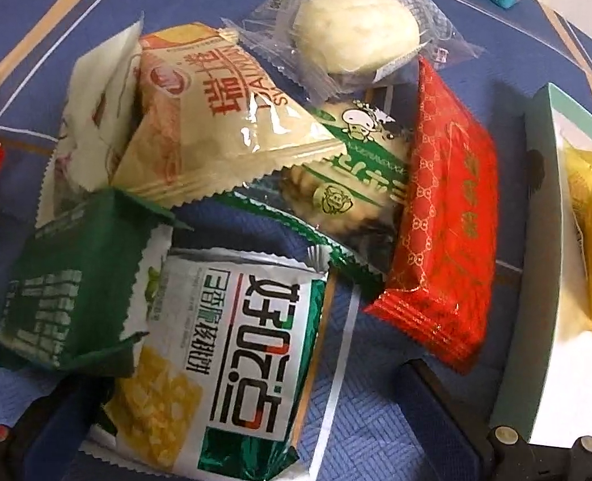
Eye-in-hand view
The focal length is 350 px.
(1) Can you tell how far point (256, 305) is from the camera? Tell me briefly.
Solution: Looks like 0.090 m.
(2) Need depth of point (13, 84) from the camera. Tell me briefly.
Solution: 0.144 m from the camera.
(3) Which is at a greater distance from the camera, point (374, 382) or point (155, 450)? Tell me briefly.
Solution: Point (374, 382) is deeper.
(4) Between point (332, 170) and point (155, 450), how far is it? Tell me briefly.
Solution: About 0.101 m.
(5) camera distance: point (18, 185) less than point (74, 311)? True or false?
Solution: false
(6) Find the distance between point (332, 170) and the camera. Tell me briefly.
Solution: It's roughly 0.116 m from the lens.
